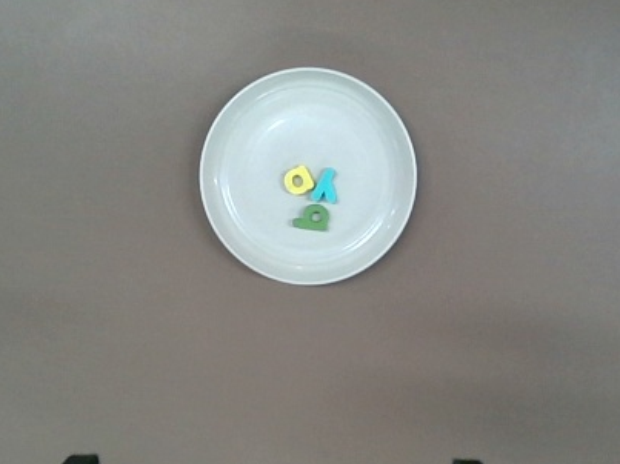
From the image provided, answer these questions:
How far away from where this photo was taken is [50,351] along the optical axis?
0.603 metres

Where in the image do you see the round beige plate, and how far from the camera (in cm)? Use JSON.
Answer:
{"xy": [242, 214], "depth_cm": 56.9}

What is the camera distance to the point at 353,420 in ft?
1.994

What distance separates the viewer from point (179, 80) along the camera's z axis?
559mm

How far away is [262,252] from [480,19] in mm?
294

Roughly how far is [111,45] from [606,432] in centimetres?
62.4

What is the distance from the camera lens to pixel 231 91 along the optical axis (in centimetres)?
55.9

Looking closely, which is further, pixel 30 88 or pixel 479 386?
pixel 479 386

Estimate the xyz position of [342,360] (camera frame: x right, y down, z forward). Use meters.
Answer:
(0.033, 0.130, 0.598)

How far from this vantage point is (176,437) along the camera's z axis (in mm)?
615

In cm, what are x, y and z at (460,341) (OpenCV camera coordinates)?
(15.2, 11.1, 59.2)

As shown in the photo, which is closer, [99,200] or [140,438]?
[99,200]

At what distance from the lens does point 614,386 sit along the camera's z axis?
1.956 feet

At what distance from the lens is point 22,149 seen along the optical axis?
0.572 m

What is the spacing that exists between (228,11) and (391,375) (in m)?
0.384

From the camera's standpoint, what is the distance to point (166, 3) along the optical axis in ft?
1.797

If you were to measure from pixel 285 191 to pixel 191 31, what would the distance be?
0.168 m
